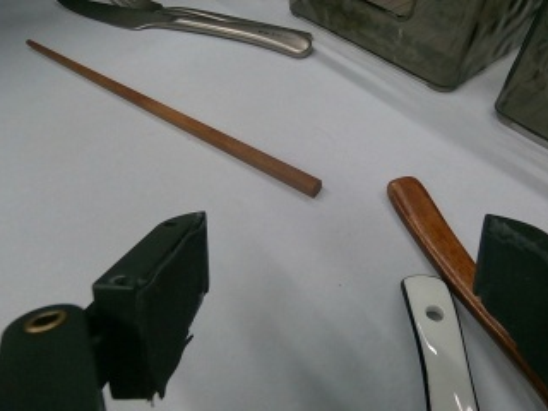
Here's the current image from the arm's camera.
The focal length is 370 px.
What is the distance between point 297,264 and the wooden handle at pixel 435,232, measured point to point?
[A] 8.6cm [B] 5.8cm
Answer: B
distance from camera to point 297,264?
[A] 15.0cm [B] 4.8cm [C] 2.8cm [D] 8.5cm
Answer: A
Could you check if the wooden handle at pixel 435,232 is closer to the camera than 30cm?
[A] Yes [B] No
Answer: A
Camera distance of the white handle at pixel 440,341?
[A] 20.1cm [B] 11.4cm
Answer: B
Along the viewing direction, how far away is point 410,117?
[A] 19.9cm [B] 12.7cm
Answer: A
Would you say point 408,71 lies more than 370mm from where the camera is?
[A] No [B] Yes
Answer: A
